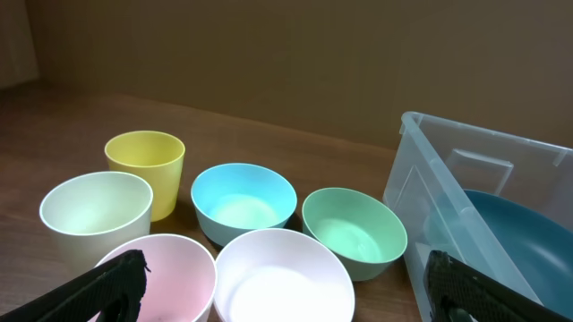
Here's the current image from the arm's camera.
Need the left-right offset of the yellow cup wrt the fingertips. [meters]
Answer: Left by 0.165 m
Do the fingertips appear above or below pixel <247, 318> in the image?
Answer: Above
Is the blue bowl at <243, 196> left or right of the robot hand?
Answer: Left
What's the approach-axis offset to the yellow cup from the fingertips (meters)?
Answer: 0.234 m
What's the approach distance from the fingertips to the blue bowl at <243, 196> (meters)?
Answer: 0.257 m
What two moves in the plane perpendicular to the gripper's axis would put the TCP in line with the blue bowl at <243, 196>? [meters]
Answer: Left by 0.058 m and down by 0.140 m
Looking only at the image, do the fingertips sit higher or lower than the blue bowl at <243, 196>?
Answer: Lower
